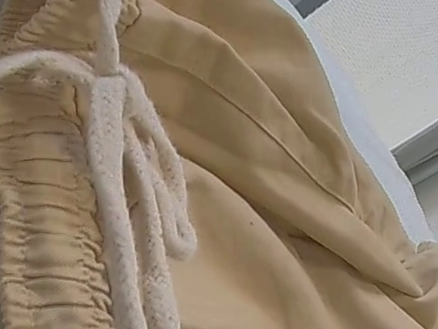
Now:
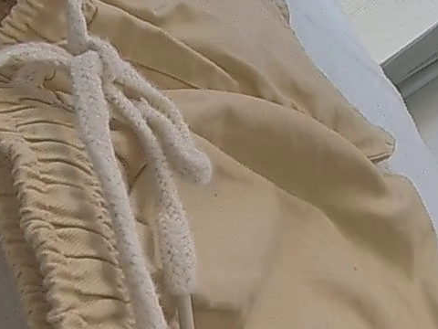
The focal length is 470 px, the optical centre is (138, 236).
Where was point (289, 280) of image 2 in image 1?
out of view
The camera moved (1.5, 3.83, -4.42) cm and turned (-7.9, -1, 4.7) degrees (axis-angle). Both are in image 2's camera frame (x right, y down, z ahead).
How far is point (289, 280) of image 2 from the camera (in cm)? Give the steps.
Same point in image 1: out of view, so can't triangulate
Depth by eye ~ 21.3 cm
